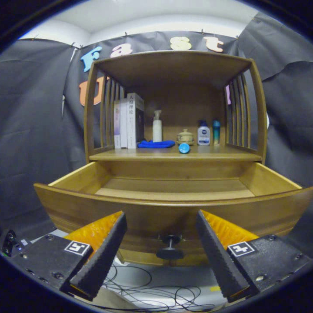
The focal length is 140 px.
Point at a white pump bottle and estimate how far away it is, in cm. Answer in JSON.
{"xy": [157, 126], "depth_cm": 64.6}
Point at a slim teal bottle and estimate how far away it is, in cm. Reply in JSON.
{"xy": [216, 132], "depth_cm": 65.1}
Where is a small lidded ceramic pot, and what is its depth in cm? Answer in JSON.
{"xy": [185, 136], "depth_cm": 62.0}
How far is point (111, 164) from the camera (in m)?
0.485
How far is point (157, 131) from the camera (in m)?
0.652
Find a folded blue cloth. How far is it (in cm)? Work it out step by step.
Position in the image: (155, 144)
Opposite edges: (137, 144), (174, 144)
Apparent size = 174 - 137 = 37 px
Physical size ≈ 15.6 cm
Depth = focal length * physical size / apparent size = 140 * 15.6 / 37 = 59.0 cm
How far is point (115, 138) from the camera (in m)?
0.569
